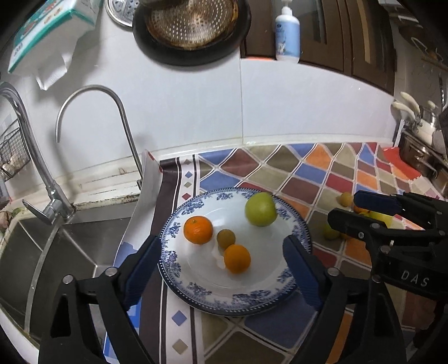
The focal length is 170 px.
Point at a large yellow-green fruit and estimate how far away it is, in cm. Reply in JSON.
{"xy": [260, 211], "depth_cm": 23.4}
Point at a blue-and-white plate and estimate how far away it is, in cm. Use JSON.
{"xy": [193, 271], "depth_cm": 20.3}
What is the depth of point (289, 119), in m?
0.380
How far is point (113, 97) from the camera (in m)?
0.202
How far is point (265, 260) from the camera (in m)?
0.209
